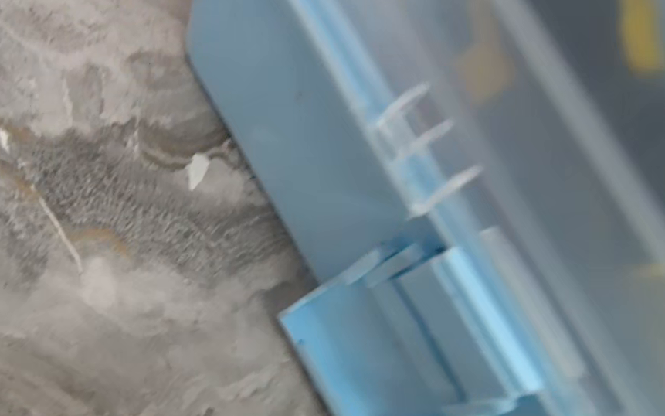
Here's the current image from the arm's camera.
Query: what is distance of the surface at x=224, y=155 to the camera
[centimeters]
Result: 18.5 cm
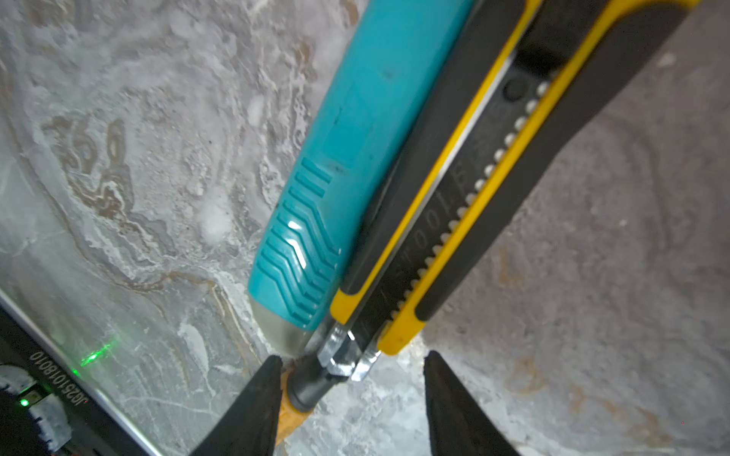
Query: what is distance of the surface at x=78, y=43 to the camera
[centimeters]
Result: 10.7 cm
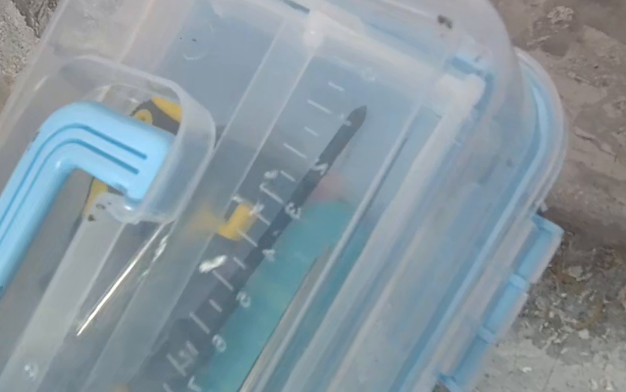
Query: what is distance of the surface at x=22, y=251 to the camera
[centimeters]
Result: 14.2 cm
